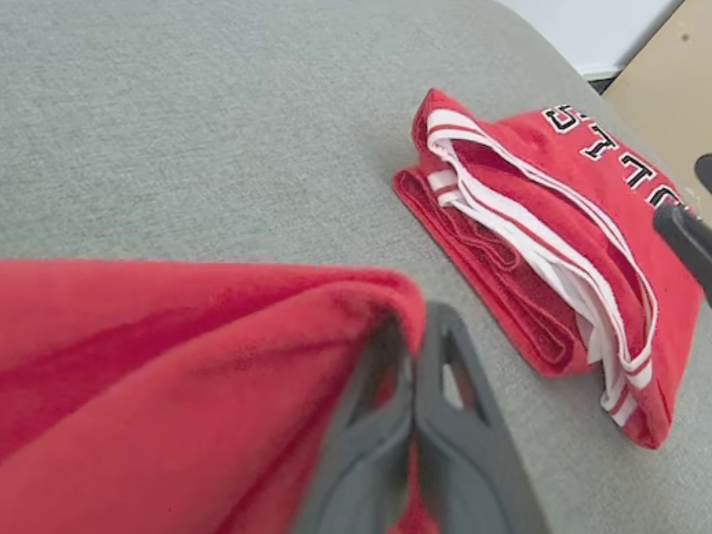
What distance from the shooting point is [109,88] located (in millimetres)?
298

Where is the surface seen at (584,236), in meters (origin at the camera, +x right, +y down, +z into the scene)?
(0.114, -0.016, 0.332)

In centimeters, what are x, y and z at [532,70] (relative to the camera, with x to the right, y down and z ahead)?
(14.1, -15.8, 53.1)

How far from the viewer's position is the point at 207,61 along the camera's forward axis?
0.34 m

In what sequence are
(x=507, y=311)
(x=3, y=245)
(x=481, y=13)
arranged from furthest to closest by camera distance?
(x=481, y=13) → (x=507, y=311) → (x=3, y=245)

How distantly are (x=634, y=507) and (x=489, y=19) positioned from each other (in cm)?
41.6

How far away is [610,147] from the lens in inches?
17.18

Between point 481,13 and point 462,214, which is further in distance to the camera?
point 481,13

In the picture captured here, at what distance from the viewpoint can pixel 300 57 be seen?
384 millimetres

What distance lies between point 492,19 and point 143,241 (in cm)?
42.1

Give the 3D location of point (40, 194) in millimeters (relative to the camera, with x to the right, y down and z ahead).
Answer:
(-111, -26, 245)

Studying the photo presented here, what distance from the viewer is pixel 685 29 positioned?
1.18 metres

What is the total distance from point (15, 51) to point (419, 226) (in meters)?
0.19

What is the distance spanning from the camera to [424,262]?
31.2cm

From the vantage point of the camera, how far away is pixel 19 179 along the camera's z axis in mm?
245

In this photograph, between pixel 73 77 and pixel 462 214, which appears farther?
pixel 462 214

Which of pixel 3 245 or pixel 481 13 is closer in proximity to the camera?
pixel 3 245

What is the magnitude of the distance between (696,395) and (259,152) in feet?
0.89

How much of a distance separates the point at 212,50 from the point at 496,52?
255mm

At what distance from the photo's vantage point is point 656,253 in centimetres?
36.4

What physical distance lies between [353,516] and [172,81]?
0.29 metres

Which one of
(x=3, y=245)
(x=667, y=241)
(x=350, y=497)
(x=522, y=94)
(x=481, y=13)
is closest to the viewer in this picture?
(x=350, y=497)

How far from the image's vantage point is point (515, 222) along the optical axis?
32.3 cm
